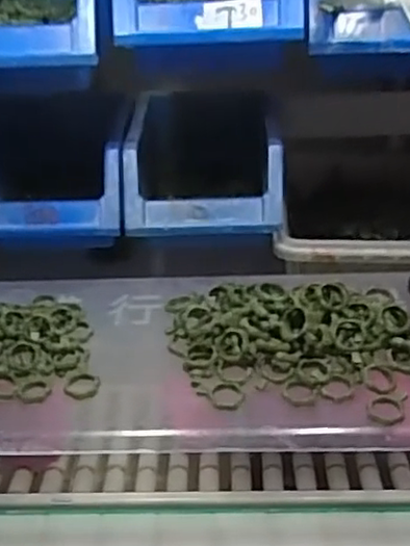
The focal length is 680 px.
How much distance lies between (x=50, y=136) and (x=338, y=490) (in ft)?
1.54

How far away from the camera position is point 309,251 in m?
0.53

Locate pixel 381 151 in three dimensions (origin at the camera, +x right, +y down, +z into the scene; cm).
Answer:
(17.0, -11.5, 68.1)

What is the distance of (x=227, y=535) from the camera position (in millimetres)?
430

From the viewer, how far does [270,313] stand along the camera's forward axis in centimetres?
43.0

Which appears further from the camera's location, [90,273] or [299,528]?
[90,273]

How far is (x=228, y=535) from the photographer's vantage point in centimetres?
43.0

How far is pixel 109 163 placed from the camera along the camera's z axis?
534 millimetres

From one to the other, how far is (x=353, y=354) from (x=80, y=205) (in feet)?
0.79

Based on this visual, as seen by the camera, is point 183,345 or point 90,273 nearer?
point 183,345

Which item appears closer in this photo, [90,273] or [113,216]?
[113,216]

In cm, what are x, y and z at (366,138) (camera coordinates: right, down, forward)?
(15.7, -12.8, 68.8)

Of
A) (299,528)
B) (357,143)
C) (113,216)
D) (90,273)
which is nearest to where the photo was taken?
(299,528)

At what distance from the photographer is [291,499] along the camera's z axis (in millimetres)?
458

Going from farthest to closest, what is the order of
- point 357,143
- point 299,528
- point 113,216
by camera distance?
point 357,143, point 113,216, point 299,528

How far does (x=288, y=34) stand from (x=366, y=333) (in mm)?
195

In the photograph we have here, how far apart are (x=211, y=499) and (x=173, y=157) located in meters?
0.32

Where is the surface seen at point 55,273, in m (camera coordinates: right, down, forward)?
(-0.166, 0.001, 0.762)

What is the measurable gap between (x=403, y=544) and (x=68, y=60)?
38.1 cm

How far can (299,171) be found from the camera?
70.5cm

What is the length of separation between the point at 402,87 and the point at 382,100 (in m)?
0.02

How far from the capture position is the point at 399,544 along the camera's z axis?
1.371 ft

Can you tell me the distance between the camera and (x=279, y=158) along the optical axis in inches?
20.95
